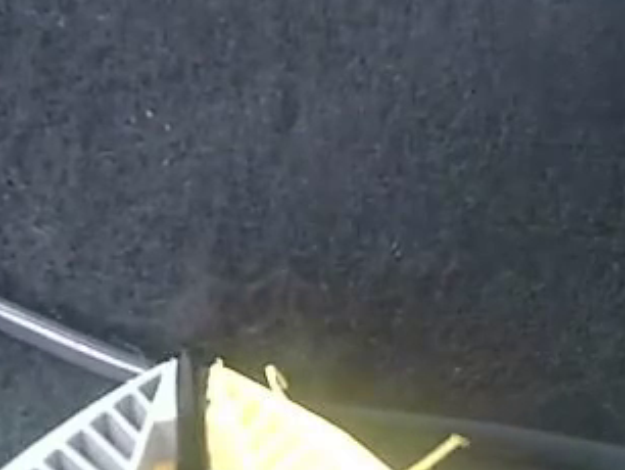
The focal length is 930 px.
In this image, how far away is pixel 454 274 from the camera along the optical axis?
0.126 meters

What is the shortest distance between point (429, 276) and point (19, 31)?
0.065m

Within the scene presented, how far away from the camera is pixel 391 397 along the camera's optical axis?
126mm

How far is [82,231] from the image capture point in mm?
126

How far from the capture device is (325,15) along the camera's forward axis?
126mm

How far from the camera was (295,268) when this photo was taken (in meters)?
0.126

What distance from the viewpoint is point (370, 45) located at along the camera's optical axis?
0.126 m

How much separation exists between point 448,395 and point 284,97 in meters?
0.046

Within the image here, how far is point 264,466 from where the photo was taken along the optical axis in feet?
0.333

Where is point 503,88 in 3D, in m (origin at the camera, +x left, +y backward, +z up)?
(-0.026, -0.126, 0.020)

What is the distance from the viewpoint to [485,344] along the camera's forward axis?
12.6cm

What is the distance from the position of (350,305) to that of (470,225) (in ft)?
0.064

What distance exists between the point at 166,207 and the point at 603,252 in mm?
59

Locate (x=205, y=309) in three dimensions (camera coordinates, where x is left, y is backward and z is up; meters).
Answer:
(0.015, -0.126, -0.010)

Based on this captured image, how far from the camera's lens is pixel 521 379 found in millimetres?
126

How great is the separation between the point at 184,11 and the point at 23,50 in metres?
0.023

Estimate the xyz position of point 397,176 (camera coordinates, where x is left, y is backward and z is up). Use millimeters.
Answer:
(-11, -126, 8)

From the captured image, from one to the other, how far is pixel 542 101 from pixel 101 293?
0.065 meters
